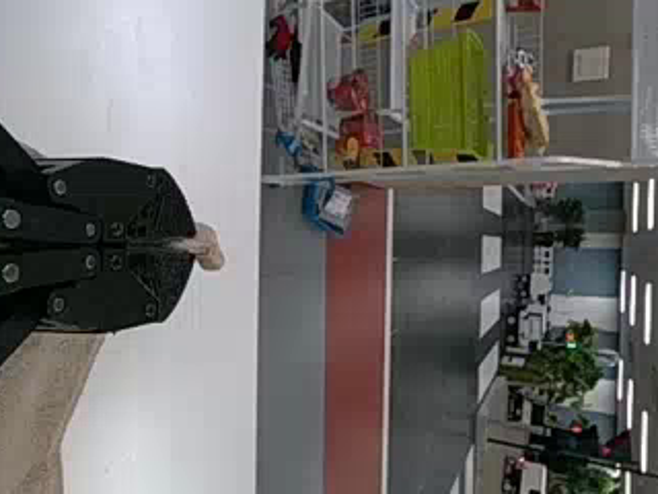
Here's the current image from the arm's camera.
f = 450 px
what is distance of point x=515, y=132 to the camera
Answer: Around 4.0 ft.
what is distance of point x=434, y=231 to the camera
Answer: Around 13.8 ft.
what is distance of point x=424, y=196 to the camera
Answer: Around 12.7 ft.
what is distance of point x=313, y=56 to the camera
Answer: Around 6.2 ft.
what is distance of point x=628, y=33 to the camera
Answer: Around 5.3 ft.
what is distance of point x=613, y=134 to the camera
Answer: Around 5.4 ft.
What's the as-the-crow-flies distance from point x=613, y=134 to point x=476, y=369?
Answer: Best guess: 16.4 ft.
